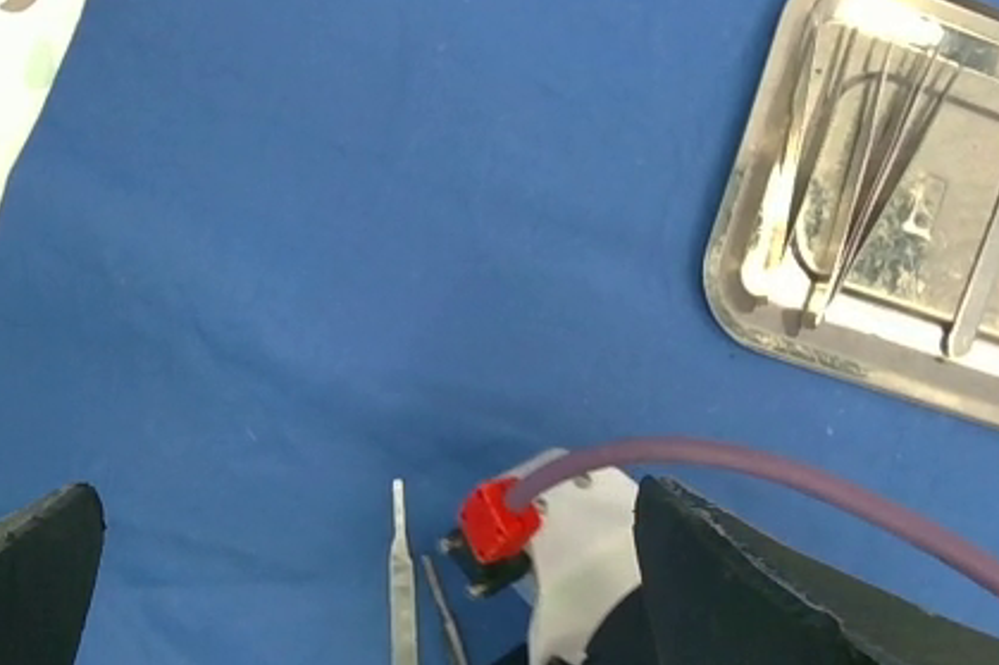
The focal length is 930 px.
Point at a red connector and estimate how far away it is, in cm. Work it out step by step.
Location: (497, 532)
Edges: (476, 489), (519, 552)
Apparent span = √((519 - 476)² + (552 - 489)²) = 76 px
Real span ≈ 2.4 cm
Depth = focal length × real span / apparent span = 930 × 2.4 / 76 = 29.4 cm
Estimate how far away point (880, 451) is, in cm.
40.3
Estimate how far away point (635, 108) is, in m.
0.38
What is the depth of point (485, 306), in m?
0.38
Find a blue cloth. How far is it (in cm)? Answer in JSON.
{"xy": [365, 191], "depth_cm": 36.8}
